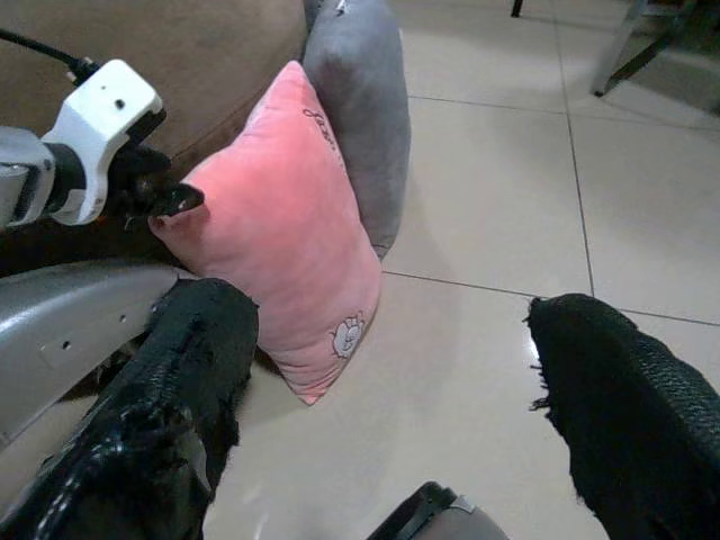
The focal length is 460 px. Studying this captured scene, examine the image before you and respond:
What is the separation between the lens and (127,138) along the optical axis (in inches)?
12.49

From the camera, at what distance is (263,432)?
0.659 m

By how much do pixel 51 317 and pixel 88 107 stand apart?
0.142 metres

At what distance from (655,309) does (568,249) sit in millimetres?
170

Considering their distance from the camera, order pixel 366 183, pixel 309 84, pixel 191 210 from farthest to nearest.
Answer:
pixel 366 183 > pixel 309 84 > pixel 191 210

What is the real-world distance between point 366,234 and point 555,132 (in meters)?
0.603

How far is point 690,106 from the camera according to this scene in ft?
3.580

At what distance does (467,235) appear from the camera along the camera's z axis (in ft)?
2.809

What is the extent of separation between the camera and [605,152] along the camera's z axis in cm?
98.8

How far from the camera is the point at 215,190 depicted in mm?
431

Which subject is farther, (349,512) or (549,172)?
(549,172)

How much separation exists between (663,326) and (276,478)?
649 millimetres

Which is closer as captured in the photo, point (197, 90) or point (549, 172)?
point (197, 90)

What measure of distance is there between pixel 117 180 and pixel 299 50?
399mm

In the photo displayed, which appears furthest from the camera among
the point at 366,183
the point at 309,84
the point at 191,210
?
the point at 366,183

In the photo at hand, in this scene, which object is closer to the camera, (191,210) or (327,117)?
(191,210)

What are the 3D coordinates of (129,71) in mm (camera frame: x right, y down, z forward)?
(-155, -135, 312)

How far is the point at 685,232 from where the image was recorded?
857mm

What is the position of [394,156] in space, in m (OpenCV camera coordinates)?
(0.058, -0.171, 0.701)

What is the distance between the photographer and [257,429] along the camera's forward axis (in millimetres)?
662

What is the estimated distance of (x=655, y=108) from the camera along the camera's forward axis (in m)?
1.089

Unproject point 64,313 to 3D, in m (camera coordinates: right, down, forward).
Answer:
(-0.199, 0.031, 0.313)

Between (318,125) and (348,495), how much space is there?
47.7 centimetres
